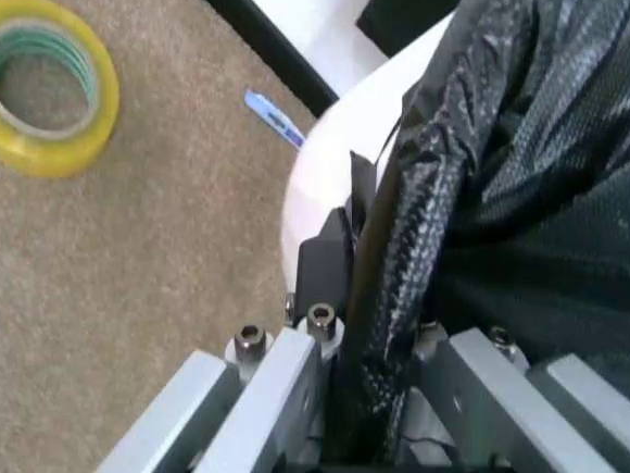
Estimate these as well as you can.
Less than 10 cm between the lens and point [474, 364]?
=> yep
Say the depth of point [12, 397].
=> 31.6 cm or so.
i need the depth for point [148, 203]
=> About 40.4 cm from the camera.
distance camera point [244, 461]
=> Approximately 6.1 cm.
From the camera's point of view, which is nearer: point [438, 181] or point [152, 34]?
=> Looks like point [438, 181].
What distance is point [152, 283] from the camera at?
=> About 39.7 cm.
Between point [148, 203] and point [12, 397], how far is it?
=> Around 18.0 cm, point to point.
